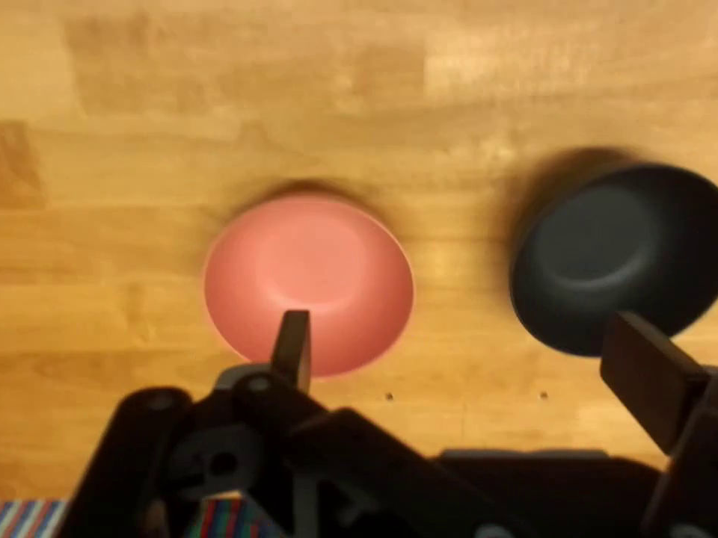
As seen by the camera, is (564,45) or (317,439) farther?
(564,45)

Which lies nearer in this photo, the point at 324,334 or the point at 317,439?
the point at 317,439

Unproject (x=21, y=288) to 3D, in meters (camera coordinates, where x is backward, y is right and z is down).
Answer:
(-0.511, -0.317, 0.019)

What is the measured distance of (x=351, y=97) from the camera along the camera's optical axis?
429mm

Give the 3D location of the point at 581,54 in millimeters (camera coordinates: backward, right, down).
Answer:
(-414, 166, -160)

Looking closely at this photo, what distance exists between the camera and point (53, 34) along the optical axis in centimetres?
40.9

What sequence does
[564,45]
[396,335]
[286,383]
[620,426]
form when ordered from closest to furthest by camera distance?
1. [286,383]
2. [564,45]
3. [396,335]
4. [620,426]

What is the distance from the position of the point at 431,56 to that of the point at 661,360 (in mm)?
337

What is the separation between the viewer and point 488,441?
599 millimetres

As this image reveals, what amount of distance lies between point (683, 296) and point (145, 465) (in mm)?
485

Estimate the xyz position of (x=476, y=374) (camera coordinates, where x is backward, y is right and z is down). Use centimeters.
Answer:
(-55.5, 11.9, 10.7)

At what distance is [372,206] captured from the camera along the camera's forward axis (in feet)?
1.550

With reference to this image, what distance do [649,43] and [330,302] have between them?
1.077 ft

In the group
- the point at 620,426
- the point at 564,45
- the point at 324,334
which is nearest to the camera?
the point at 564,45

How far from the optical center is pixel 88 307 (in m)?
0.520

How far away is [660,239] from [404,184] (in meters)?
0.226

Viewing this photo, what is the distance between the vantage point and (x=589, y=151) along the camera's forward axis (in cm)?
44.7

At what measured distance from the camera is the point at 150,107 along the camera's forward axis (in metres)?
0.433

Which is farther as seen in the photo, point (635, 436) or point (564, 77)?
point (635, 436)

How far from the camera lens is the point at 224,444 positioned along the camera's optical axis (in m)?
0.112

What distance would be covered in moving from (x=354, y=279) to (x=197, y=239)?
0.473 ft

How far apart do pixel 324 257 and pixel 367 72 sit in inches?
6.38

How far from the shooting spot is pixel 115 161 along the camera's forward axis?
45.3 cm
